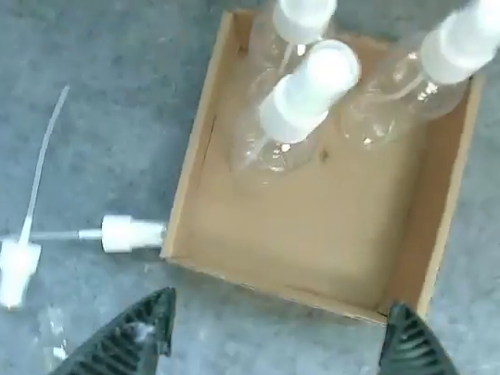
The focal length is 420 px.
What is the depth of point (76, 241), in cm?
27.8
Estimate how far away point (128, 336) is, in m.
0.103
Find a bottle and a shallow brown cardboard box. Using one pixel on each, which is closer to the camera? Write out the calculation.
Bottle: pixel (418, 84), depth ≈ 19.4 cm
Shallow brown cardboard box: pixel (344, 239), depth ≈ 27.4 cm
Depths: 19.4 < 27.4
Answer: bottle
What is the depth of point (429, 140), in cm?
27.2
